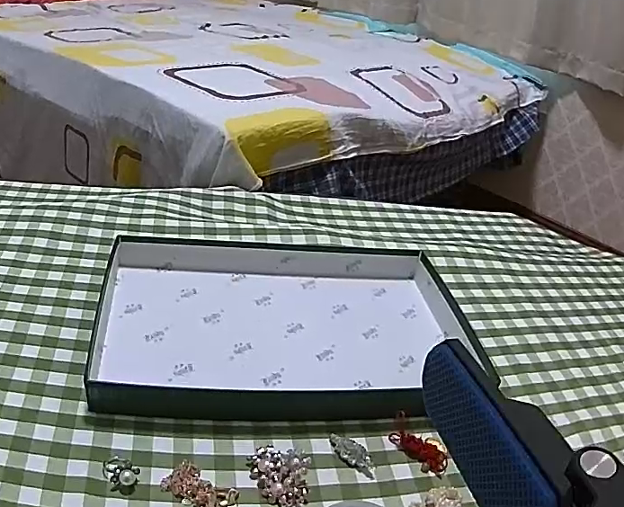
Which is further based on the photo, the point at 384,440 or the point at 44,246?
the point at 44,246

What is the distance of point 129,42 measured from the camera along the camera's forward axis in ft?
3.936

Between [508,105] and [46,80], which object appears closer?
[46,80]

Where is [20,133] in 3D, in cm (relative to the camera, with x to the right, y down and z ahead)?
(-68.1, -27.8, 115.4)

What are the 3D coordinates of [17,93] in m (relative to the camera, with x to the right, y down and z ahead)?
(-0.676, -0.369, 1.117)

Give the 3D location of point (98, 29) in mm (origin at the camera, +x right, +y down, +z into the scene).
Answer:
(-574, -618, 1355)

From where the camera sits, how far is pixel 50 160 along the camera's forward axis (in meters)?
1.088

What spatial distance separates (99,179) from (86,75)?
0.204 meters

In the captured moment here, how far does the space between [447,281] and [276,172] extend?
13.56 inches

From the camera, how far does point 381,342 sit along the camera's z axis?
0.518 metres

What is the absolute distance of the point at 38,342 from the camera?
0.426 metres

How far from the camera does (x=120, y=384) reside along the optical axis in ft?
1.223

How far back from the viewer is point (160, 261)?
1.815ft

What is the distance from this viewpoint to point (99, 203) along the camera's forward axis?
637mm

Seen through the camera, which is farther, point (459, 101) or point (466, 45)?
point (466, 45)

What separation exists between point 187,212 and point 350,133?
1.319 feet

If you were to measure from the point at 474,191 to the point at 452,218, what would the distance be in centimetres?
132.9

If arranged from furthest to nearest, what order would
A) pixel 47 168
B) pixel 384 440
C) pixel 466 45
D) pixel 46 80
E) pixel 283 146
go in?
pixel 466 45 > pixel 47 168 > pixel 46 80 > pixel 283 146 > pixel 384 440

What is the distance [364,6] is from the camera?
2037mm

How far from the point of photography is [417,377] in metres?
0.493

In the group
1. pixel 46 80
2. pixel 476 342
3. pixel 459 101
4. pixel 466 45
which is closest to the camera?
pixel 476 342

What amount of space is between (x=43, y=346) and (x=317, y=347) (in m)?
0.239

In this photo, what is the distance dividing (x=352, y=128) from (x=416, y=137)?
0.833ft
